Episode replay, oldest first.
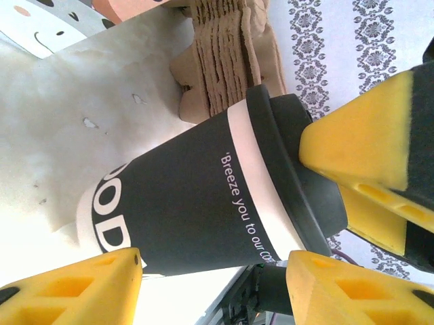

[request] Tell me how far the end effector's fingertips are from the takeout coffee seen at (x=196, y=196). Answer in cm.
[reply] 2.6 centimeters
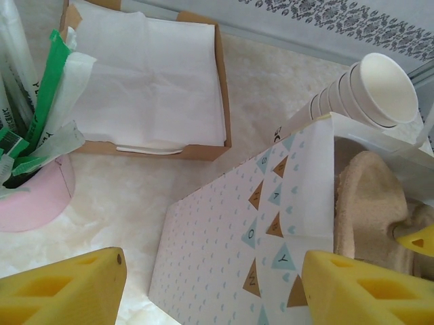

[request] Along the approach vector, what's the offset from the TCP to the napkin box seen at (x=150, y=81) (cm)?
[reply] 28.6 centimeters
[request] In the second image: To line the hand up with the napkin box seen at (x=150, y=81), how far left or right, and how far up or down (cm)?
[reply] Left: 8.4 centimeters, up: 1.8 centimeters
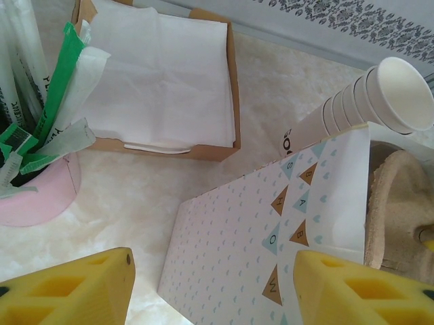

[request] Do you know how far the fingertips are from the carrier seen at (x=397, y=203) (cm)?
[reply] 12.7 centimeters
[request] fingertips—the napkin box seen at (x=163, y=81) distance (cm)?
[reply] 29.0 centimeters
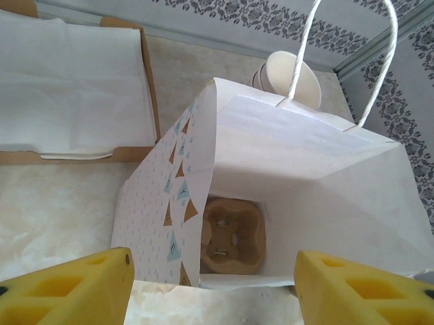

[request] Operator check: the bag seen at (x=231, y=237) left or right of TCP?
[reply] Right
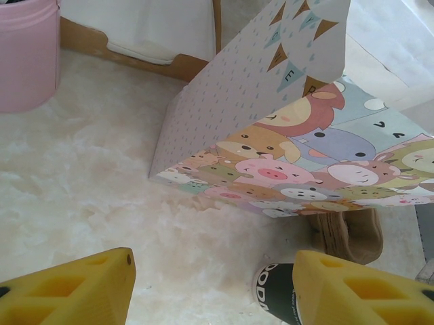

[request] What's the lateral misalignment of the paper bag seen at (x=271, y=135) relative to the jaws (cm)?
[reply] Right: 3.5 centimeters
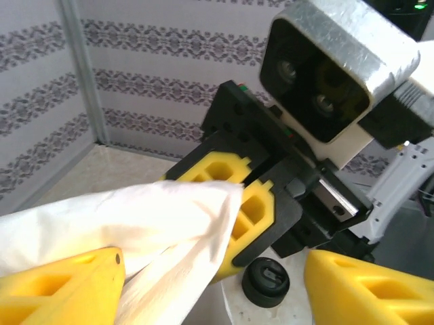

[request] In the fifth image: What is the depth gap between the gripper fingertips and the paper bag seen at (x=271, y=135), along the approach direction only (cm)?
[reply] 8.5 centimeters
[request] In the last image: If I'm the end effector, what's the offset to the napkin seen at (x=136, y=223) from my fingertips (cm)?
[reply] Left: 2.7 centimeters, up: 1.3 centimeters, forward: 0.4 centimeters
